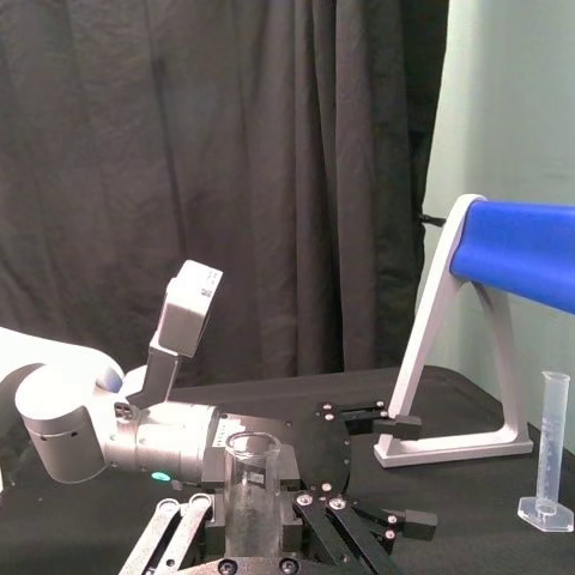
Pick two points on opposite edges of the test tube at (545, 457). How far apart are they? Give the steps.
Physical size ≈ 13.8 cm
Edges: (545, 371), (545, 531)
Size in the image = 531 - 371 = 160 px
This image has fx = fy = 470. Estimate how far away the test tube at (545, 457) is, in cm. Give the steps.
Depth = focal length · physical size / size in the image = 470 · 13.8 / 160 = 40.5 cm
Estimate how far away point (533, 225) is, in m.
0.35
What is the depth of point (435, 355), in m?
1.30
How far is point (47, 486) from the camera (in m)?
0.51
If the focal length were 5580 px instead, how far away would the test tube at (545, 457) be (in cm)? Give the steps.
Depth = focal length · physical size / size in the image = 5580 · 13.8 / 160 = 481.3 cm
